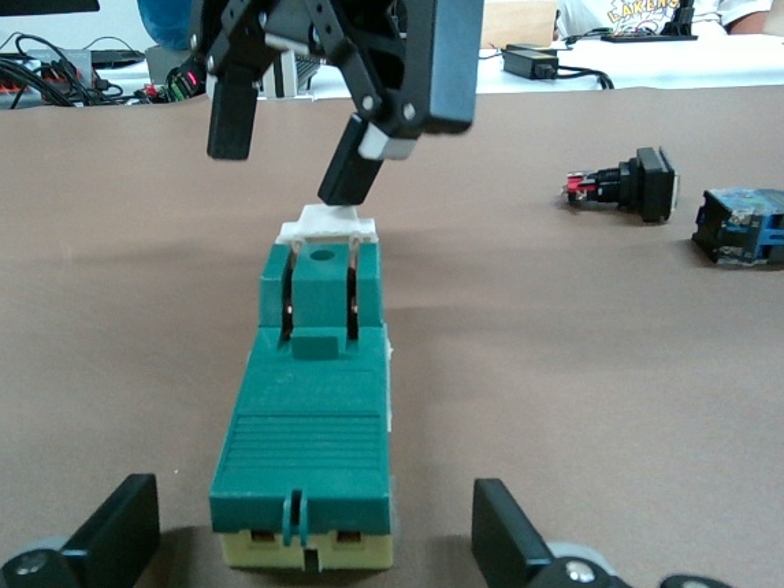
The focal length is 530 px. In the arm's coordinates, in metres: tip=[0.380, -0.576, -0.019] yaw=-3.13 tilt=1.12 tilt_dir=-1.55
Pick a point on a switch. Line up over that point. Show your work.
Switch: pixel (305, 424)
Where the gripper would land: (317, 507)
Offset right in the picture ~ -0.001 m
Offset up in the picture ~ -0.005 m (as if seen from straight overhead; perspective puts the point's pixel above the landing spot)
Picture right, in the arm's axes = (cos(yaw), sin(yaw)) = (cos(-3.13), sin(-3.13)) = (-1.000, -0.012)
Picture up, in the arm's axes = (-sin(yaw), cos(yaw)) = (0.012, -1.000)
Move = offset right * picture right + offset up * picture up = -0.001 * (-1.000, -0.012) + (-0.005) * (0.012, -1.000) = (0.001, 0.005) m
Target = tip + move = (0.380, -0.576) + (0.001, 0.005) = (0.381, -0.571) m
Distance to move = sqrt(0.001**2 + 0.005**2) = 0.005 m
Lined up before the move (within 0.02 m)? 0.005 < 0.02, so yes
